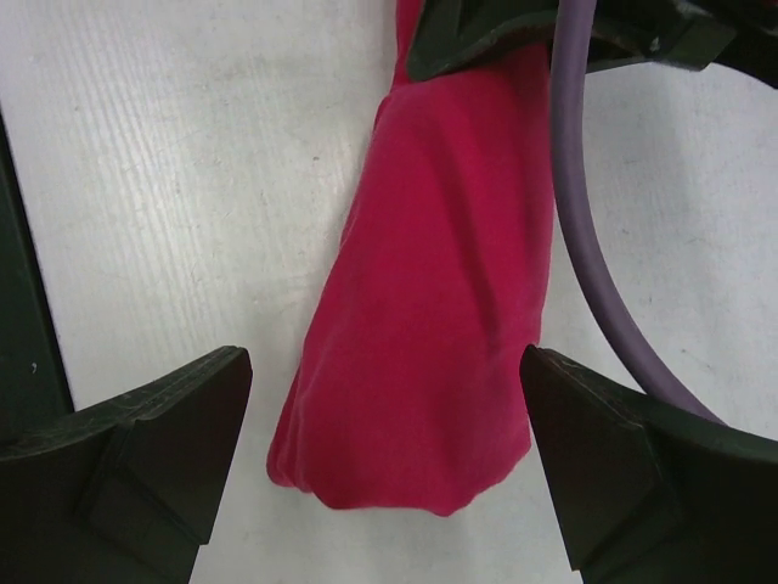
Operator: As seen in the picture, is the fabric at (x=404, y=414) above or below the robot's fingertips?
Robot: below
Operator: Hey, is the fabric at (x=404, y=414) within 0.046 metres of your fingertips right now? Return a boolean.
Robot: true
